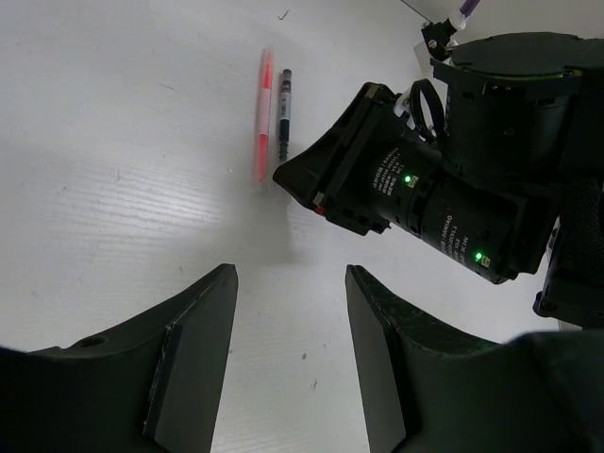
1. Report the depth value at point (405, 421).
About 0.065 metres.
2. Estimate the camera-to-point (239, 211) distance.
About 0.312 metres.
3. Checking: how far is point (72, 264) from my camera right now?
About 0.232 metres.
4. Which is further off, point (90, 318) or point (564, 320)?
Point (90, 318).
